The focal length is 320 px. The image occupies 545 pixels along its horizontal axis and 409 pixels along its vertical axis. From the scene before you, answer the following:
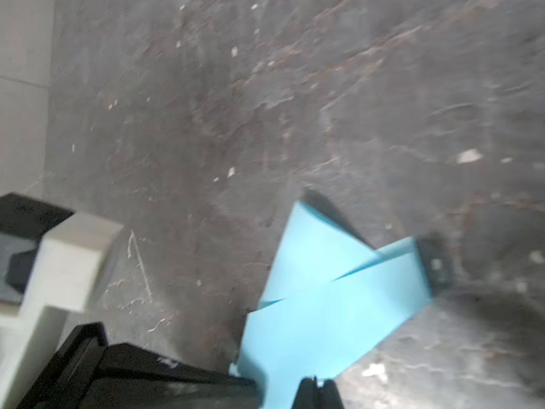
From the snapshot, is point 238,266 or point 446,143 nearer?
point 446,143

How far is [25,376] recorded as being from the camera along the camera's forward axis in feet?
0.488

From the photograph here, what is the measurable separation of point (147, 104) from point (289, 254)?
201 mm

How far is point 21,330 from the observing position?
133mm

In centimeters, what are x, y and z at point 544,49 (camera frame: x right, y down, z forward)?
(8.5, -4.5, 8.9)

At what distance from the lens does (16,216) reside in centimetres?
13.4

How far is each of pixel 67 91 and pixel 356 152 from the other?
0.460 m

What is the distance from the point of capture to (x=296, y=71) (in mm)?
166

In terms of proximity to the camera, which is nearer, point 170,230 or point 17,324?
point 17,324

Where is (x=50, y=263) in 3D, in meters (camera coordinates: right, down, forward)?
(-0.080, 0.021, 0.131)

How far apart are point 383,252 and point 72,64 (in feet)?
1.573

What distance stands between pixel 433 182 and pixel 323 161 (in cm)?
5.4

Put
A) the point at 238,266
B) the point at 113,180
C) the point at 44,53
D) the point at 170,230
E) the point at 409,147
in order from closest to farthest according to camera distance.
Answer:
the point at 409,147, the point at 238,266, the point at 170,230, the point at 113,180, the point at 44,53

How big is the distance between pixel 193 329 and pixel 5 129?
55.3cm

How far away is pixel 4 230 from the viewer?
126mm

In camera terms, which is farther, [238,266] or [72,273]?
[238,266]

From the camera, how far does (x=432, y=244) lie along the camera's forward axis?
113mm

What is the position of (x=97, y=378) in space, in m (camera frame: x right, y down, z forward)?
(-0.082, 0.079, 0.167)

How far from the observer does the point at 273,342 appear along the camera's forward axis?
6.74 inches

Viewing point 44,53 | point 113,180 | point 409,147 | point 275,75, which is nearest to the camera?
point 409,147

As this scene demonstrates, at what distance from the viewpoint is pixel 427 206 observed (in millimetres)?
115

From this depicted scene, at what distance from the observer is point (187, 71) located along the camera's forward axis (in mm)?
246

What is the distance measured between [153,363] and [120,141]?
0.222 meters
